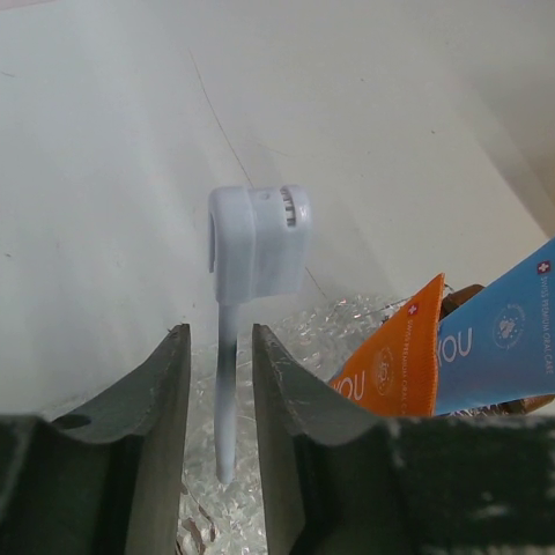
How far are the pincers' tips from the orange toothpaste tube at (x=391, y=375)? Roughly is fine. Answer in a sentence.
Measured from the fingertips, the orange toothpaste tube at (x=391, y=375) is 5 centimeters away.
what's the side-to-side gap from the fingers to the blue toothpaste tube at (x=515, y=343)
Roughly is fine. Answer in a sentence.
The TCP must translate sideways to align with the blue toothpaste tube at (x=515, y=343), by 9 centimeters right.
